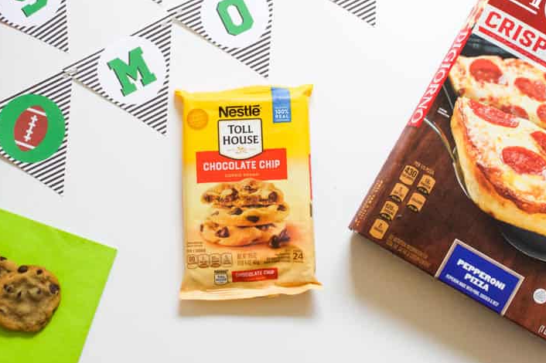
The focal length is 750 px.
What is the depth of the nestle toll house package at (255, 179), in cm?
98.5
